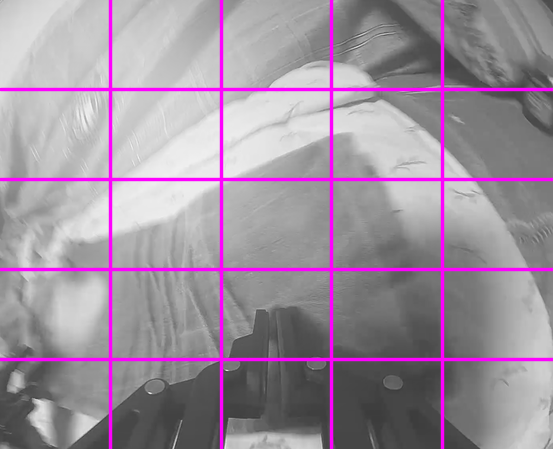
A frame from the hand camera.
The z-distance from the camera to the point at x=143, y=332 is 0.149 m.
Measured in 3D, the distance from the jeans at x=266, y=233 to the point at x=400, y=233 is 0.079 m.
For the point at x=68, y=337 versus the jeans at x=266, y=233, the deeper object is the point at x=68, y=337.
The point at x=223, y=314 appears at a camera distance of 0.128 m.
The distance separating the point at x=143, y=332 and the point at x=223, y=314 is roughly 0.077 m.
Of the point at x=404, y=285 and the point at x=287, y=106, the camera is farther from the point at x=287, y=106.
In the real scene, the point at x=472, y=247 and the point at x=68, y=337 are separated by 0.386 m, point to point.
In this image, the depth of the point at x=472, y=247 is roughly 0.108 m.
